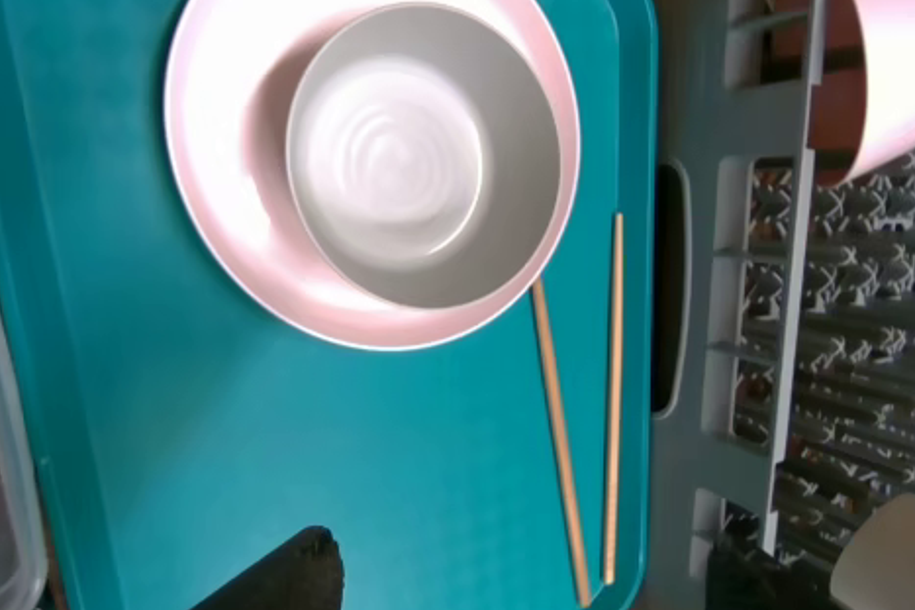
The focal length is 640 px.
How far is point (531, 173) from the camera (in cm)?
30.7
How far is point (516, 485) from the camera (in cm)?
37.3
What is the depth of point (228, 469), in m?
0.29
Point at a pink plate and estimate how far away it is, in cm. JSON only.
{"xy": [257, 26], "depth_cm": 25.4}
